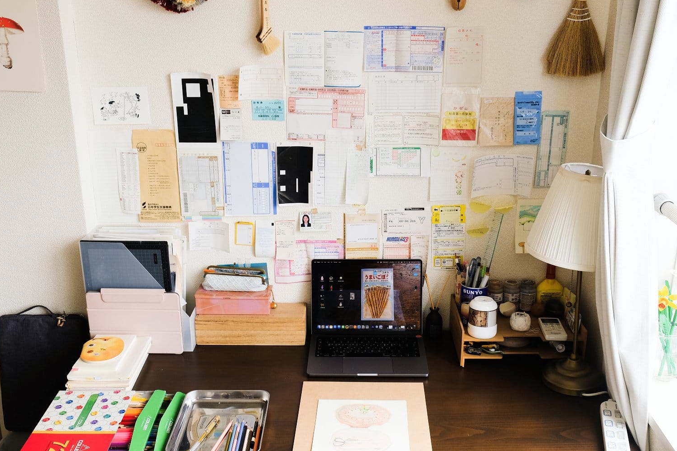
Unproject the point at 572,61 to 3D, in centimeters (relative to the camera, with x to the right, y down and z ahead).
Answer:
(71, -50, 179)

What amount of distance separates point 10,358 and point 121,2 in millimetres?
1204

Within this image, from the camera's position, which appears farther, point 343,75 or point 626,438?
point 343,75

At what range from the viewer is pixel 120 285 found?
1.91 m

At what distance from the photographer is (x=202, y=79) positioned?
6.10 feet

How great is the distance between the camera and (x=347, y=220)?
1.99 metres

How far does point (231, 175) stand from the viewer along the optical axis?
76.5 inches

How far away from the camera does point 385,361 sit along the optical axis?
72.9 inches

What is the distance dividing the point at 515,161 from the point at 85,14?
55.4 inches

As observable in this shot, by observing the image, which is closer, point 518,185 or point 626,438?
point 626,438

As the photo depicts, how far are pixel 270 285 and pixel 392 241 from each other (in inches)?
17.6

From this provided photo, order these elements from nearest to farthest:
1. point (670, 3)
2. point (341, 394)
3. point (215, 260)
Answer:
point (670, 3) < point (341, 394) < point (215, 260)

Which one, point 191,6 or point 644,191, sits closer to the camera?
point 644,191

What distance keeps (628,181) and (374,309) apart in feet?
2.88

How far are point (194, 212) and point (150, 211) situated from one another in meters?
0.14

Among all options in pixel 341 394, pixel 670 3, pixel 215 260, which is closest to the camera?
pixel 670 3

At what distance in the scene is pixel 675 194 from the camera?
1.60 meters

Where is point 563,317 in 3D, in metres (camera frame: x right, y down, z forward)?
(0.73, 0.30, 1.93)

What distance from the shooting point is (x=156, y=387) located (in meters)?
1.75

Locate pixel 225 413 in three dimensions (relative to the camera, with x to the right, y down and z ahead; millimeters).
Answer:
(-310, 519, 1649)

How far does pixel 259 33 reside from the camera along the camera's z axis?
5.91 feet

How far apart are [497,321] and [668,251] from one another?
1.80 feet

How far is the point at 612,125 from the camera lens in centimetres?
150
